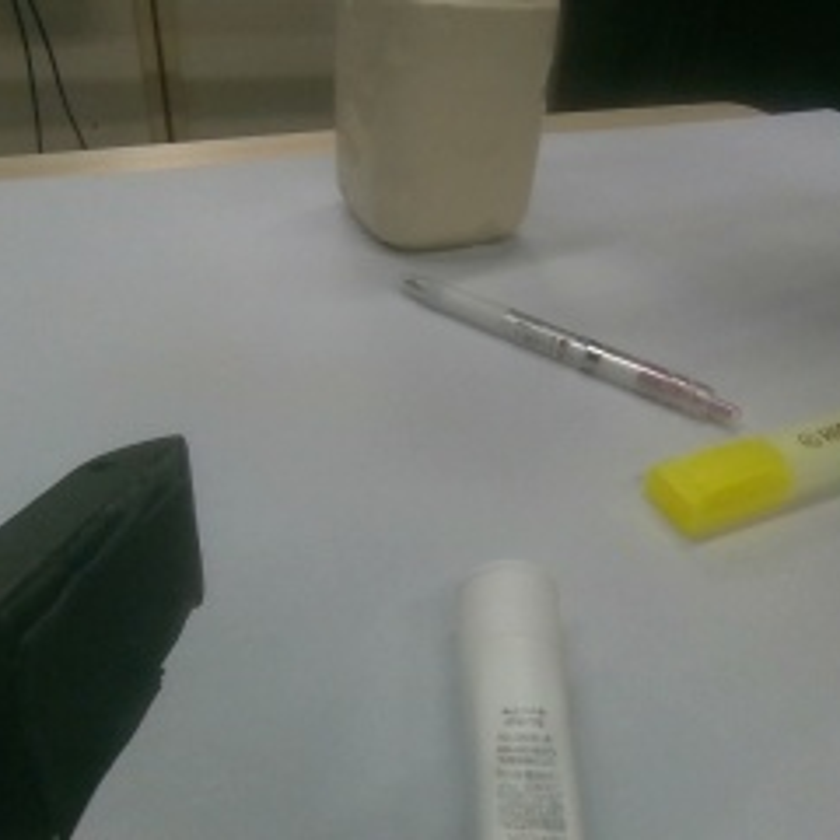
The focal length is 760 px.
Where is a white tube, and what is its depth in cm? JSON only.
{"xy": [505, 600], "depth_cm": 17.0}
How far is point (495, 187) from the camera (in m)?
0.35
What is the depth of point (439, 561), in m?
0.21
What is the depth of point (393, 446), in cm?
24.7
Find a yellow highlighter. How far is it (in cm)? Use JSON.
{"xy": [722, 484], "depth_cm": 22.6}
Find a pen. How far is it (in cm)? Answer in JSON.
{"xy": [586, 355], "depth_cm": 28.8}
